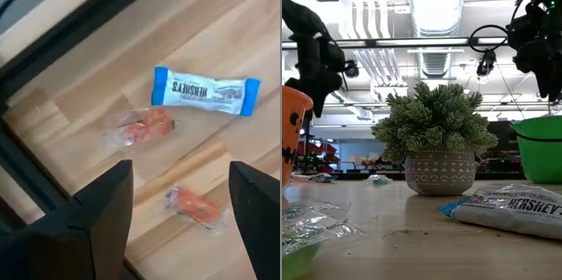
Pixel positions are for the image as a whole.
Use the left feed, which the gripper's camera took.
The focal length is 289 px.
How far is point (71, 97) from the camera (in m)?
0.256
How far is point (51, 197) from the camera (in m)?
0.259
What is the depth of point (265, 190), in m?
0.080
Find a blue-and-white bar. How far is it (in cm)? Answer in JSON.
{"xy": [206, 92], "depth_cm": 24.6}
